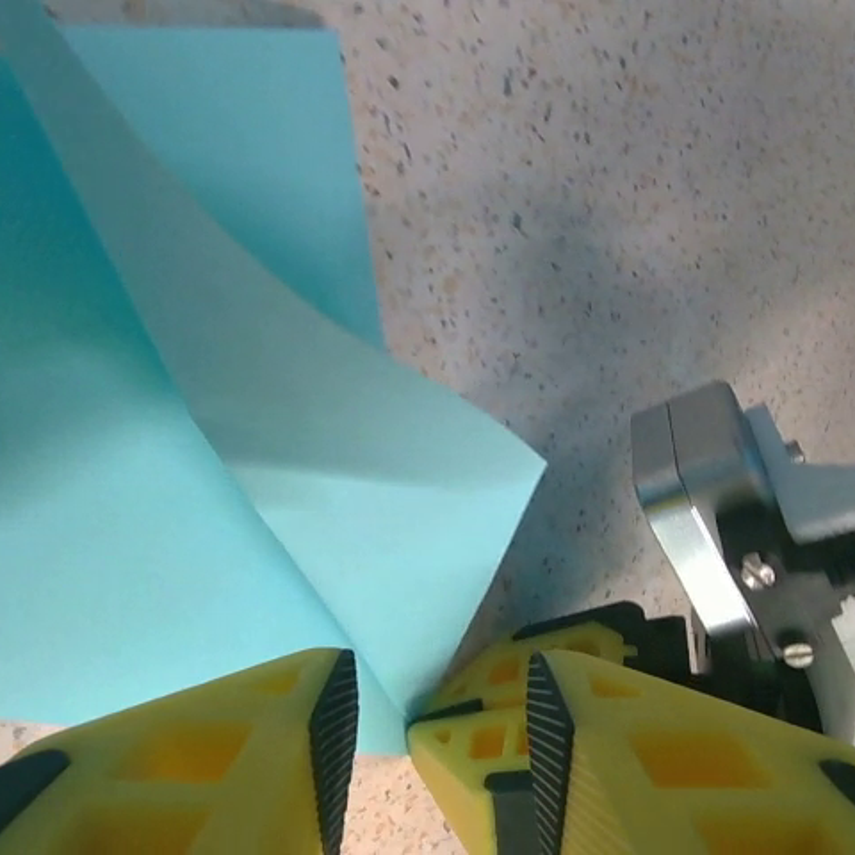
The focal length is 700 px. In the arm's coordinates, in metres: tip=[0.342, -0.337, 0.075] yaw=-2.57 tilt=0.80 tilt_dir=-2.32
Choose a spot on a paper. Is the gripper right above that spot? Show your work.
Paper: at (129, 446)
Where the gripper would land: (214, 533)
Gap right in the image ≈ -0.013 m
Gap up in the image ≈ 0.022 m
Image right, in the arm's axes = (cos(yaw), sin(yaw)) = (cos(-2.57), sin(-2.57)) = (-0.841, -0.541)
Image up, in the arm's axes = (-sin(yaw), cos(yaw)) = (0.541, -0.841)
Move = gap right × image right + gap up × image up = -0.013 × (-0.841, -0.541) + 0.022 × (0.541, -0.841) = (0.023, -0.011) m
Target = tip + move = (0.342, -0.337) + (0.023, -0.011) = (0.365, -0.348) m
Length of the move = √(0.023² + (-0.011)²) = 0.025 m
Lined up (within 0.02 m)? 0.025 ≥ 0.02, so no
